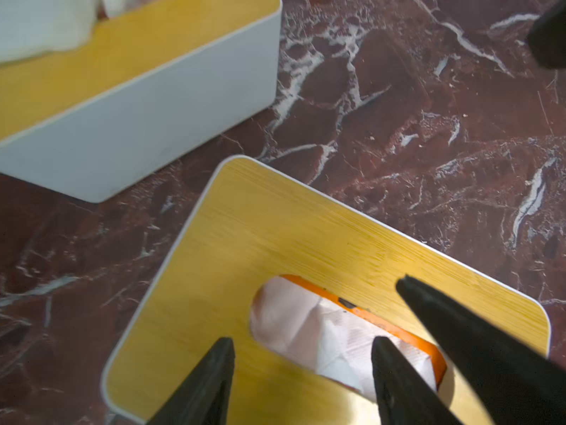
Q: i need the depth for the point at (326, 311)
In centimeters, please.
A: The camera is 13.0 centimeters from the point at (326, 311).
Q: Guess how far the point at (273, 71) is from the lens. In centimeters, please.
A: Its depth is about 21.5 centimeters.
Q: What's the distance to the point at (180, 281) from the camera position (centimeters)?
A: I'd estimate 12.5 centimeters.
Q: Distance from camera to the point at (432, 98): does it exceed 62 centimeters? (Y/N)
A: N.
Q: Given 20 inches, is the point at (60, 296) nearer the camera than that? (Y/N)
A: Y.
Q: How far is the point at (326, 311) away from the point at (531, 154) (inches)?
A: Somewhere around 12.8 inches.
